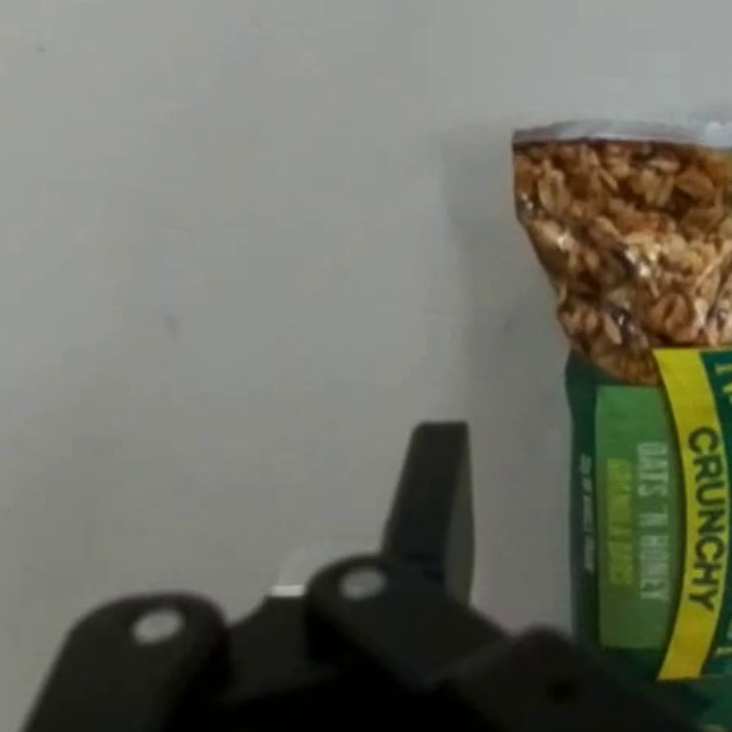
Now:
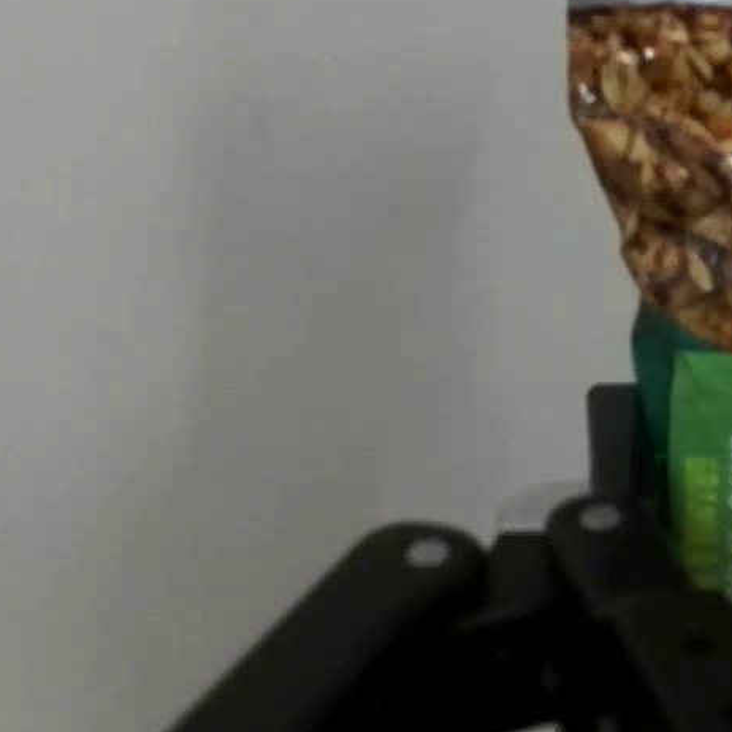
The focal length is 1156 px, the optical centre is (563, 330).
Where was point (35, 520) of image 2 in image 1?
out of view
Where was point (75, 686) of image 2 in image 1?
out of view
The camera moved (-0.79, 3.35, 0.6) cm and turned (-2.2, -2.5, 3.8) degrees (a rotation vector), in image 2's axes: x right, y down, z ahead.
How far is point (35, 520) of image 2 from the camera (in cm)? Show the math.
Same point in image 1: out of view, so can't triangulate
Estimated depth ≈ 23.2 cm
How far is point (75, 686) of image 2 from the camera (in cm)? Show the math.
Same point in image 1: out of view, so can't triangulate
Estimated depth ≈ 24.5 cm
